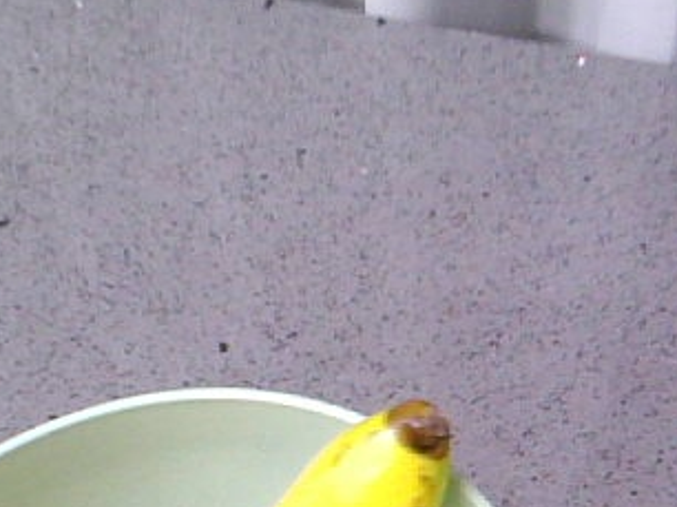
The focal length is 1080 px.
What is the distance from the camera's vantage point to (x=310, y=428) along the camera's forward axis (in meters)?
0.306

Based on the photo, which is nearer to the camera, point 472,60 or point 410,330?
point 410,330

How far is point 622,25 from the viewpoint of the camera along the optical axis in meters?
0.557

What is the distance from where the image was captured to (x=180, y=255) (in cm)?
48.4

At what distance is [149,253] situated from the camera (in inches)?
19.15

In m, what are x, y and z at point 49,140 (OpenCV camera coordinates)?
(-0.138, -0.054, 0.544)

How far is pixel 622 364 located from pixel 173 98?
0.875 ft

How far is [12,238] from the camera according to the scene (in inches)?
19.65

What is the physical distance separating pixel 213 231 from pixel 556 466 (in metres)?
0.190

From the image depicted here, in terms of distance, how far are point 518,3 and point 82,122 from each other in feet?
0.776

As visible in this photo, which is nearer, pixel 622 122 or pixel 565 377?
pixel 565 377

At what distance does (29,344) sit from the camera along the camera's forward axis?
0.455 meters

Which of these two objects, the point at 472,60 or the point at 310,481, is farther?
the point at 472,60

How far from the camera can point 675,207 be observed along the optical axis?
18.98 inches

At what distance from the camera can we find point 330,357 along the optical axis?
0.438 meters

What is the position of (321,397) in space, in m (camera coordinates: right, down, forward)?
(-0.007, 0.057, 0.425)

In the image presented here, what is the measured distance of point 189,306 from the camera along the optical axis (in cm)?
46.3

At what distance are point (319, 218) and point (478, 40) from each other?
0.151m

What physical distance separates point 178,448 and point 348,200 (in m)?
0.206

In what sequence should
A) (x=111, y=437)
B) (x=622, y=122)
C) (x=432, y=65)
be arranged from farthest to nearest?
(x=432, y=65)
(x=622, y=122)
(x=111, y=437)

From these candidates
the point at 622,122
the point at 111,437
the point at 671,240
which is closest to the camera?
the point at 111,437

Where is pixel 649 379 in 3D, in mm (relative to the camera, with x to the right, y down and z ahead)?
(123, 50, 418)

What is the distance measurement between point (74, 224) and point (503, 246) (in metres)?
0.193
